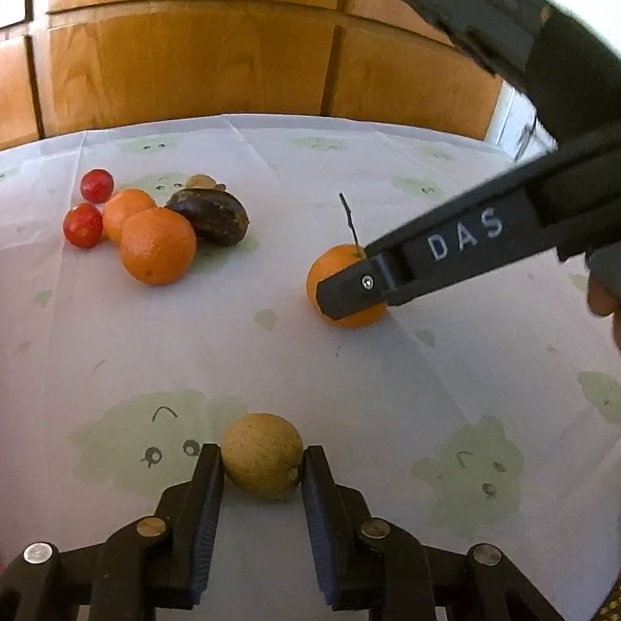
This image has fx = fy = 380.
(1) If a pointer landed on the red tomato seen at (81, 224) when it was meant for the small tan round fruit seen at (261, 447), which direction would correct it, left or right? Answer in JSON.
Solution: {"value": "right"}
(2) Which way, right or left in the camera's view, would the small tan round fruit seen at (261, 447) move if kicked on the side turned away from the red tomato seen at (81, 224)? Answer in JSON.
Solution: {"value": "left"}
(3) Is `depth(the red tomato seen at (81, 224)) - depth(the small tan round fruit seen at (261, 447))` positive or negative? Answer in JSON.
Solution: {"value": "positive"}
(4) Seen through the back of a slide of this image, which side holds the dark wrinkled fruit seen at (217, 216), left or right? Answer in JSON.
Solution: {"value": "right"}
